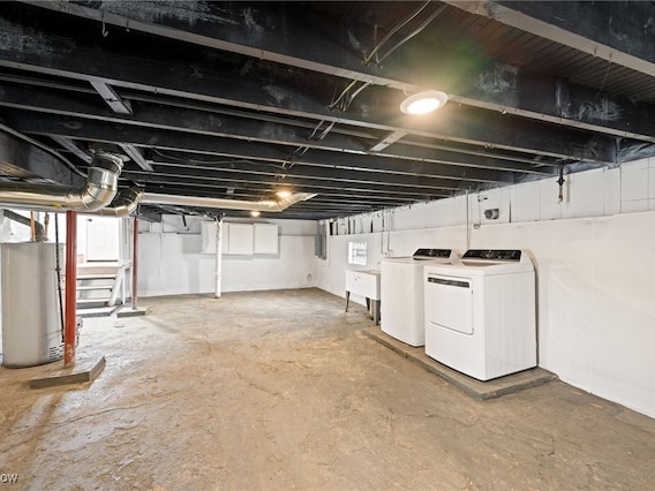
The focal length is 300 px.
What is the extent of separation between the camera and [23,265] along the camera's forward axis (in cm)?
296

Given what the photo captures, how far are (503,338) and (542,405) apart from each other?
56 centimetres

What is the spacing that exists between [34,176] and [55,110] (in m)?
1.21

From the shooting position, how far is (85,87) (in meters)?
1.35

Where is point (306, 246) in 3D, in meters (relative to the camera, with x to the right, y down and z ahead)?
(-0.63, 0.02, 8.51)

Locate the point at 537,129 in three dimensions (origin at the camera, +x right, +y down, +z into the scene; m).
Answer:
(1.45, -0.80, 2.07)

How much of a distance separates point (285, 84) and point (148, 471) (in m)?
2.25

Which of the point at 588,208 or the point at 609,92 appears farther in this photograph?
the point at 588,208

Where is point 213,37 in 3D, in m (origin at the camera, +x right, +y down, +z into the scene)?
(-0.37, -0.67, 0.95)

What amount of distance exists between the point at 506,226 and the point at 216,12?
3.41 meters

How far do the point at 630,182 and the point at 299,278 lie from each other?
6960 millimetres

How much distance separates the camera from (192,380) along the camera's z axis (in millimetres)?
2784

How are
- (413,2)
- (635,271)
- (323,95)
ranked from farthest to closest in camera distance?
1. (635,271)
2. (323,95)
3. (413,2)

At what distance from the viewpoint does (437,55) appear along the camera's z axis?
4.19ft

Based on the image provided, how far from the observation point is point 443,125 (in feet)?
5.68

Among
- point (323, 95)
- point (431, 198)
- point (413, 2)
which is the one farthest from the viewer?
point (431, 198)

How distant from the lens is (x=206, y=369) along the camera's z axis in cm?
304

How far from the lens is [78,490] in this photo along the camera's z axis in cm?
154

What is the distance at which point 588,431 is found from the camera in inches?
82.3

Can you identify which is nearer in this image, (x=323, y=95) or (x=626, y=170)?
(x=323, y=95)

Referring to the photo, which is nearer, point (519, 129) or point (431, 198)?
point (519, 129)

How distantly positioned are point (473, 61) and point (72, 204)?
289cm

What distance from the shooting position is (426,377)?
2891 mm
